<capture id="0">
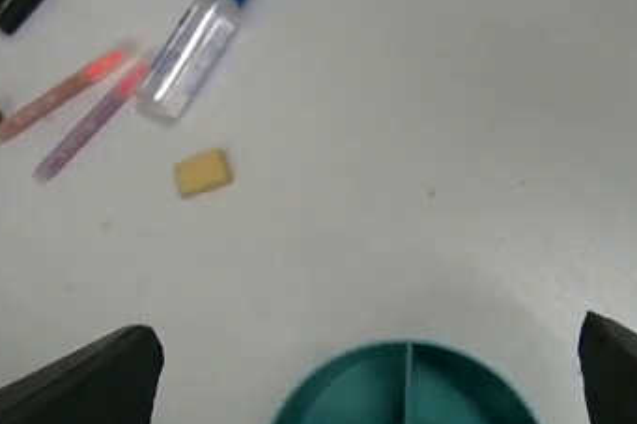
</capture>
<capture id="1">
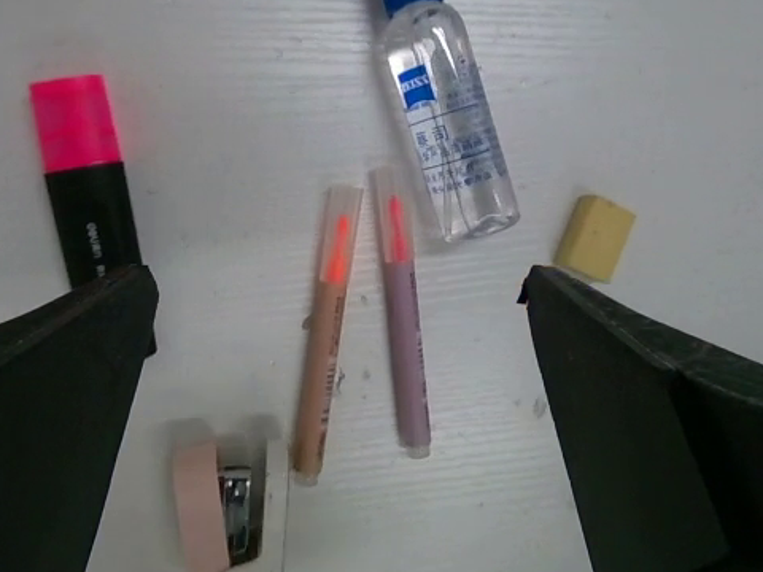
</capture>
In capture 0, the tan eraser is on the left.
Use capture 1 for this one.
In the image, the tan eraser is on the right.
